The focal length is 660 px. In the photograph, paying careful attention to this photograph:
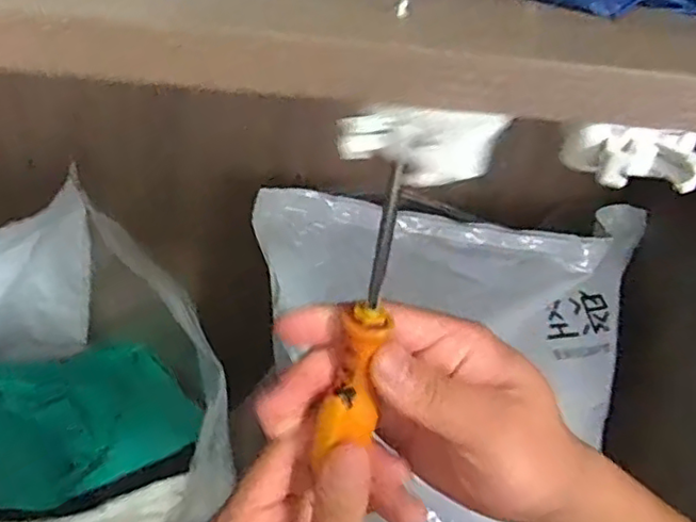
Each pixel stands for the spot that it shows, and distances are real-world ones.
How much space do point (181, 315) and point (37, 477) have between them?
0.749ft

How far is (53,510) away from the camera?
0.620 meters

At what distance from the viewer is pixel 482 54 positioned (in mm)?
243

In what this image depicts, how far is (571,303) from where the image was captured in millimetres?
828

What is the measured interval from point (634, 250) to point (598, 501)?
617mm

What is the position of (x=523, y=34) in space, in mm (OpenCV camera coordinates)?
(66, -86, 243)

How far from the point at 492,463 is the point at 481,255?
53.1cm

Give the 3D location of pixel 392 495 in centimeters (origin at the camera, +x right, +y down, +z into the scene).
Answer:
(1.9, 10.5, 31.6)

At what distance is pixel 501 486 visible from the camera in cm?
27.9

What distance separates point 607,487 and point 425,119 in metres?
0.203

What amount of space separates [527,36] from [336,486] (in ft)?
0.641

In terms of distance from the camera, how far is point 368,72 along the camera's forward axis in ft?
0.583

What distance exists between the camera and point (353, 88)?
181 mm

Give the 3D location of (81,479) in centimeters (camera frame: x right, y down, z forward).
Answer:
(-25.3, 20.3, 63.6)

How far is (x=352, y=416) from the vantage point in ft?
0.930

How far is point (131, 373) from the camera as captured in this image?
78.6 cm

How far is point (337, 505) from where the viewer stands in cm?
28.4
